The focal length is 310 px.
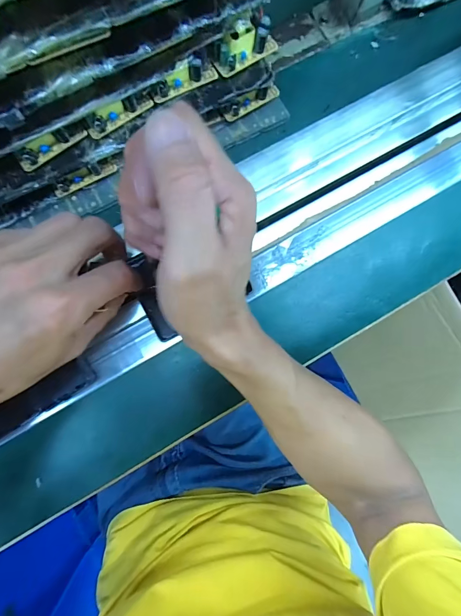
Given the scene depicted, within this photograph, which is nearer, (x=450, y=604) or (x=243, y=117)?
(x=450, y=604)

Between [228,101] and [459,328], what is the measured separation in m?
0.364

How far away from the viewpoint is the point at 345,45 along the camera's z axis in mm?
359

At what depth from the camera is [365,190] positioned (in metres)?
0.287

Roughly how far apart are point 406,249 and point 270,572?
0.364 meters

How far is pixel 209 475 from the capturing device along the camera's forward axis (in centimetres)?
40.7

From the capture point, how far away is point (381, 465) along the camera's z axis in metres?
0.248

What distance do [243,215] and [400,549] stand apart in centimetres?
24.5

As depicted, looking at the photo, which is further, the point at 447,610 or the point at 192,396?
the point at 192,396

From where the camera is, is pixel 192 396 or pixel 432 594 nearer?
pixel 432 594

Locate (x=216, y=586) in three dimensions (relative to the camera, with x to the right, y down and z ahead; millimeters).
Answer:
(-14, 273, 306)

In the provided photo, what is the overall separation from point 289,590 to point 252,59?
507mm

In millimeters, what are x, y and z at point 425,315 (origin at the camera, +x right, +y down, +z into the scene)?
(249, 9, 398)

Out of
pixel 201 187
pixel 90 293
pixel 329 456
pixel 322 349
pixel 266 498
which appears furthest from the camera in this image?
pixel 266 498

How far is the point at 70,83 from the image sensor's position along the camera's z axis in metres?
0.232

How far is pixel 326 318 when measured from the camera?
332 mm

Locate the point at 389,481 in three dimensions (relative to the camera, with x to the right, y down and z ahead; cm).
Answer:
(12.6, 13.7, 24.8)

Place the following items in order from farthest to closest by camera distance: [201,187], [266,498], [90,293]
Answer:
[266,498] → [90,293] → [201,187]

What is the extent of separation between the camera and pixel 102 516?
0.460 metres

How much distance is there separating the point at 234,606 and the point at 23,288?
0.337 metres

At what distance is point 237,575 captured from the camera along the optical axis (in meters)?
0.313

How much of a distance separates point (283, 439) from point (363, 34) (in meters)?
0.448

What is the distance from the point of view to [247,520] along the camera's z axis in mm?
363
